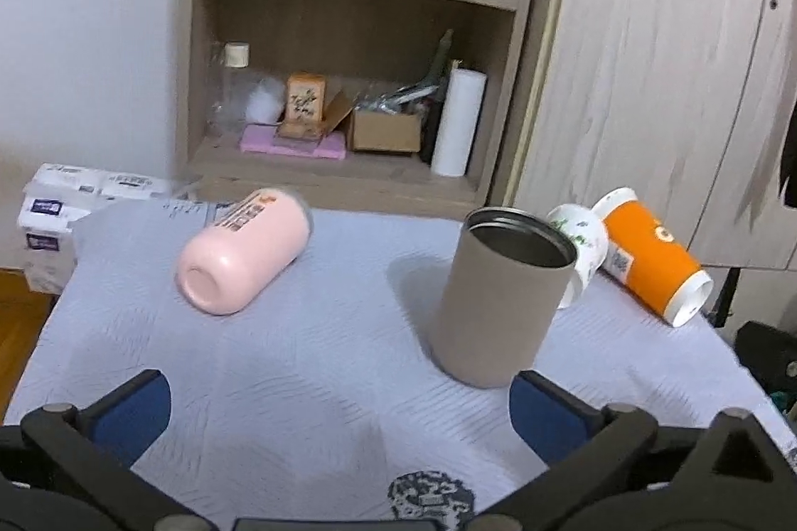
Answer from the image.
- Could a parallel gripper set to 100 millimetres close around the pink tumbler seen at column 234, row 256? Answer yes or no.
= Yes
- Could you estimate how far the white printed paper cup seen at column 574, row 218 is from the camera? [mm] Digits only.
= 450
- What depth would a depth sensor at the camera report for the pink tumbler seen at column 234, row 256? [mm] Digits only.
= 357
- I'd like the distance from the camera to the taupe cup seen at column 511, row 269. [mm] Digits only.
= 291
- Actual length of the taupe cup seen at column 511, row 269, please. [mm] Digits only.
= 121
